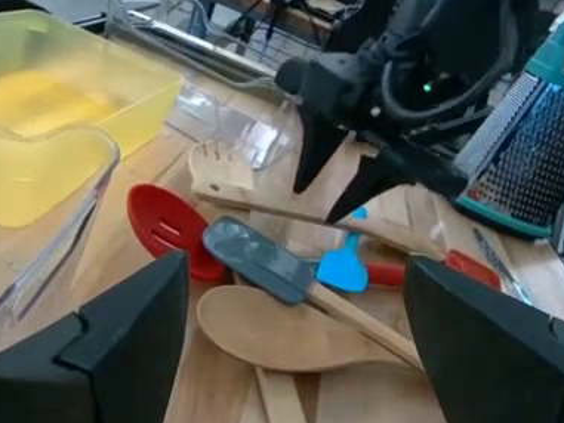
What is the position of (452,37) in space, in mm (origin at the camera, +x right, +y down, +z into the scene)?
(102, -105, 291)

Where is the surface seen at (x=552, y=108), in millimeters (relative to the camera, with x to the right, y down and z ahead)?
(332, -127, 603)

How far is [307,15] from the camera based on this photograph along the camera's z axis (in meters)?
1.64

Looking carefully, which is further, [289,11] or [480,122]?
[289,11]

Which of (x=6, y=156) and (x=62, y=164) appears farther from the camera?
(x=62, y=164)

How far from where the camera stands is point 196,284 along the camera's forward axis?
341mm

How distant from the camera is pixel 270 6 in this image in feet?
5.48

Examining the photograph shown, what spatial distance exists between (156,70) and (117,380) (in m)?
0.49

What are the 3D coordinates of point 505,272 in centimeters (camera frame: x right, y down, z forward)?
(24.7, 6.8, 54.6)

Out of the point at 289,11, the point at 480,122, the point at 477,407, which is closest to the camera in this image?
the point at 477,407

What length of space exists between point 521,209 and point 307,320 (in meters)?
0.47

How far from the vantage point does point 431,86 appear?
32.5 centimetres

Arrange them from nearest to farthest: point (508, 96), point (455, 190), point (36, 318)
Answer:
point (36, 318) < point (455, 190) < point (508, 96)

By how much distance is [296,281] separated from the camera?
0.34 m

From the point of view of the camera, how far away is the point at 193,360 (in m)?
0.29

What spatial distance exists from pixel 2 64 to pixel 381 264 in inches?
16.97

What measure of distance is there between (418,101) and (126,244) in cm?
23.1

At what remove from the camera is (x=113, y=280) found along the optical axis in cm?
31.8

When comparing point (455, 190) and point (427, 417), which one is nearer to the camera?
point (427, 417)

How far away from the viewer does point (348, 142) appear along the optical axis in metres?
0.70

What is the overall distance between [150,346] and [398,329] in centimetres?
33.9

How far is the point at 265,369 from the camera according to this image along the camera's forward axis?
0.949 ft

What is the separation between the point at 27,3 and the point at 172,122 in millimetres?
233
